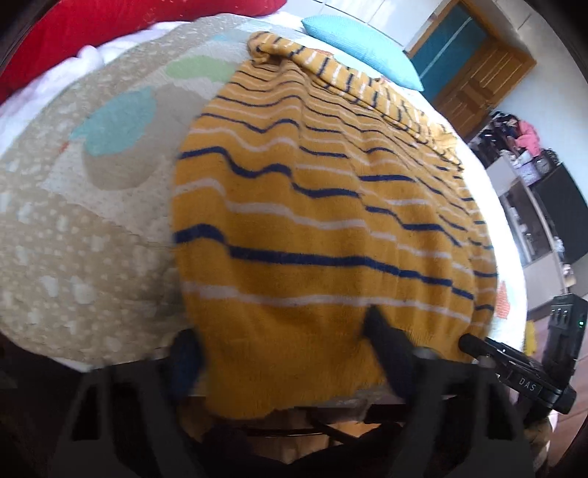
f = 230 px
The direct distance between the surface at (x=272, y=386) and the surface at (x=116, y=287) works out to 0.085 metres.
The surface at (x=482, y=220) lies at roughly 0.230 metres from the camera.
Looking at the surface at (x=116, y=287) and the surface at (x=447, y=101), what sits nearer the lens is the surface at (x=116, y=287).
